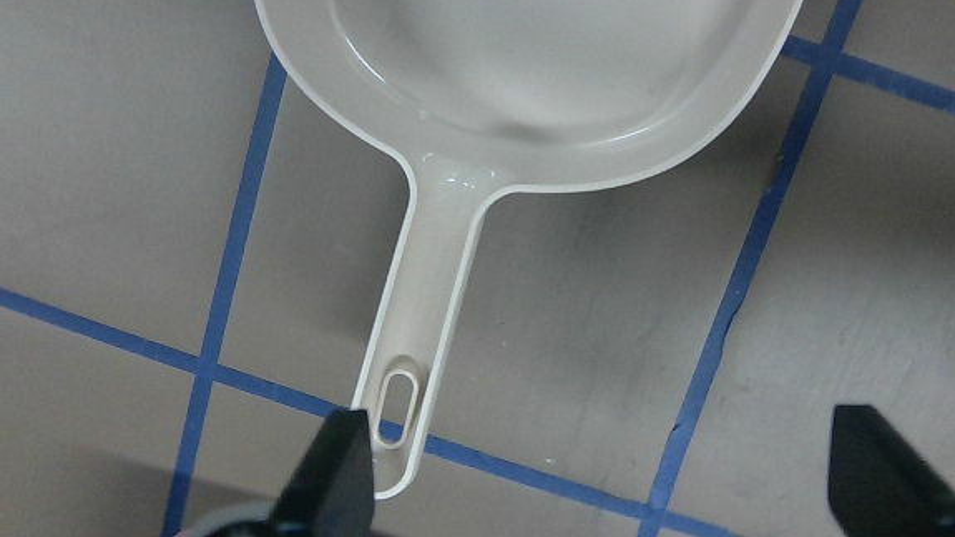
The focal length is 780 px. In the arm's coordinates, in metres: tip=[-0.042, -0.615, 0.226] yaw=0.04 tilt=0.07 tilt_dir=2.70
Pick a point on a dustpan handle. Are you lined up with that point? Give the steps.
Dustpan handle: pixel (419, 310)
Where the gripper would land: (607, 231)
Error right in the image ≈ -0.074 m
Error up in the image ≈ -0.018 m
Image right, in the arm's axes = (cos(yaw), sin(yaw)) = (cos(0.04), sin(0.04)) = (0.999, 0.040)
Image up, in the arm's axes = (-sin(yaw), cos(yaw)) = (-0.040, 0.999)
Move = error right × image right + error up × image up = -0.074 × (0.999, 0.040) + (-0.018) × (-0.040, 0.999) = (-0.073, -0.021) m
New position = tip + move = (-0.042, -0.615) + (-0.073, -0.021) = (-0.115, -0.636) m
Distance to move = √((-0.073)² + (-0.021)²) = 0.076 m
Lined up (within 0.02 m)? 0.076 ≥ 0.02, so no
